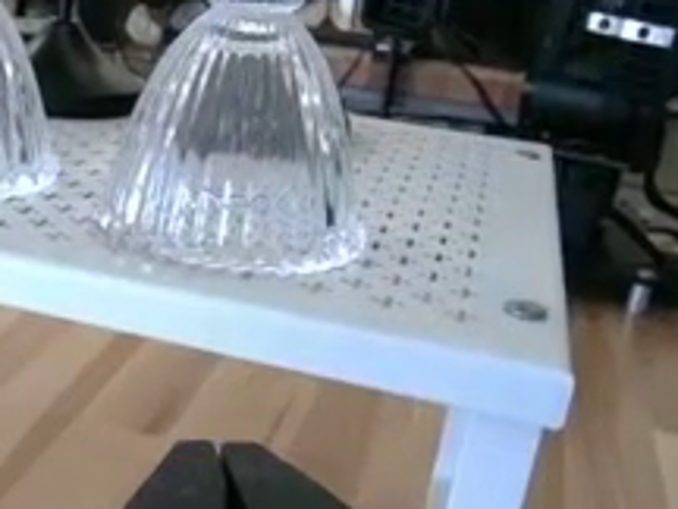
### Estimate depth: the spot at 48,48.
Its depth is about 15.8 in.

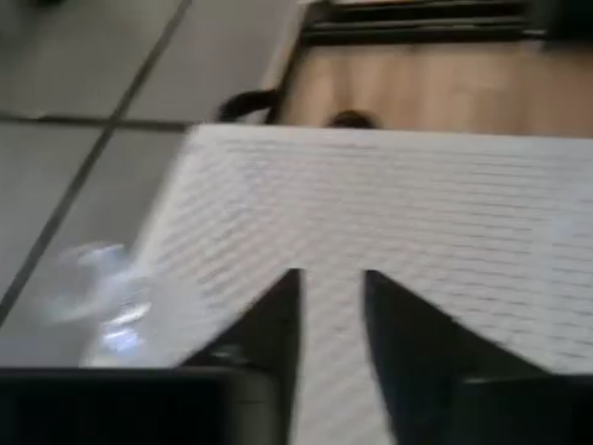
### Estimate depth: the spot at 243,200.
Its depth is about 10.4 in.

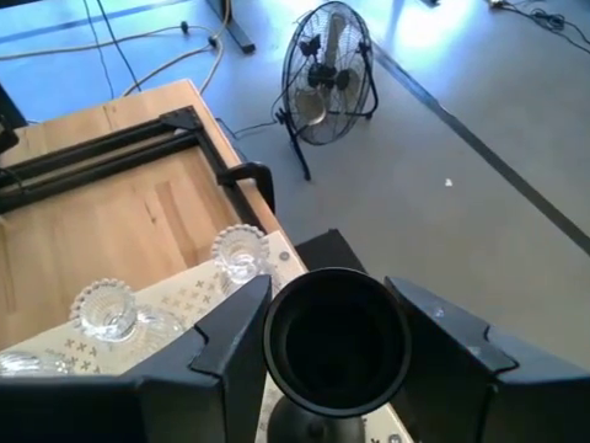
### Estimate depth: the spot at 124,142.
Its depth is about 25.8 in.

